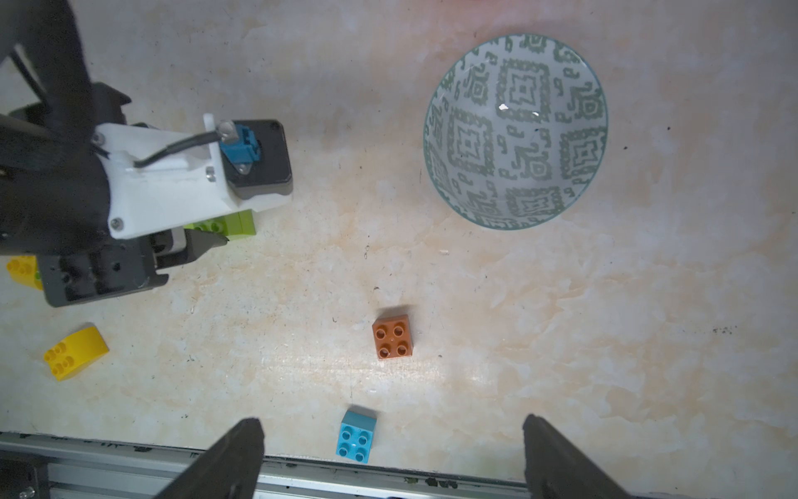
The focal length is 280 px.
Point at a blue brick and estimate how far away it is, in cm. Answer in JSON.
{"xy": [356, 436], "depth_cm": 26.1}
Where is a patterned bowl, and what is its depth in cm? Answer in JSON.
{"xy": [515, 129], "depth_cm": 21.5}
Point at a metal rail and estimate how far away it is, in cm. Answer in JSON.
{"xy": [129, 458], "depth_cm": 32.1}
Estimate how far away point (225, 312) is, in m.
0.290
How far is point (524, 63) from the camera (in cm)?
18.4
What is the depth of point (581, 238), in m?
0.232
